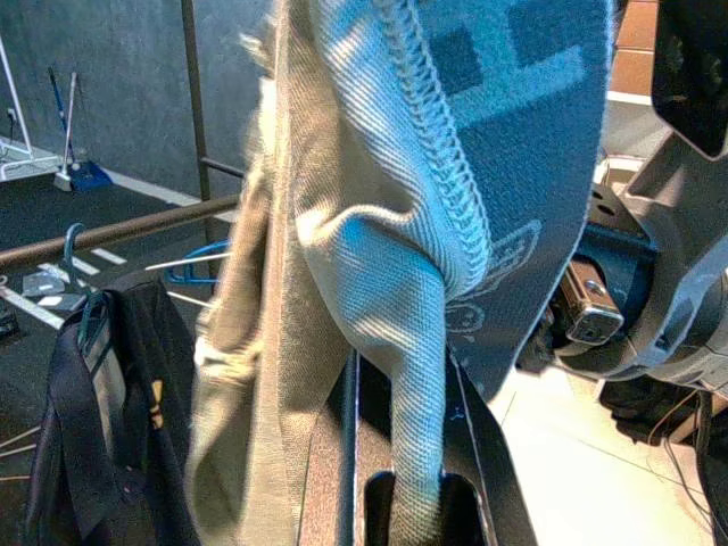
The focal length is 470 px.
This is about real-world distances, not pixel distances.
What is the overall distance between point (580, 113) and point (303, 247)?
0.052 meters

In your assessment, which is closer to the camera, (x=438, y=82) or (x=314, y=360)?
(x=438, y=82)

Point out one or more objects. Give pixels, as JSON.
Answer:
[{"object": "black garment", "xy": [102, 408]}, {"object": "rail", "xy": [115, 233]}]

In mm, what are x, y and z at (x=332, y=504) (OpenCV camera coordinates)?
(-4, 33, 63)

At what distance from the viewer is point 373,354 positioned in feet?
0.229

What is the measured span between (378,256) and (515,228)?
0.117 feet

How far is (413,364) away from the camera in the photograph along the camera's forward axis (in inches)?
2.60

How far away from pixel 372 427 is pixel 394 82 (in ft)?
0.166

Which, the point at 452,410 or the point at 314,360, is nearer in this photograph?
the point at 452,410

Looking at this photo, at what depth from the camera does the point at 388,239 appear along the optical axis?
67 mm

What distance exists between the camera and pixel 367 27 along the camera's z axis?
0.210 ft

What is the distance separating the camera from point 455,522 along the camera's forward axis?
0.209 feet

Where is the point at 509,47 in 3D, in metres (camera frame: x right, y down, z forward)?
(0.023, -0.035, 0.070)

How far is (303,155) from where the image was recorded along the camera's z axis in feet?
0.259

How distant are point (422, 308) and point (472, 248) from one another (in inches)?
0.50

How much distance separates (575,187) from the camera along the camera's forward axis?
0.283ft

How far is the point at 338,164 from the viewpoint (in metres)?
0.074
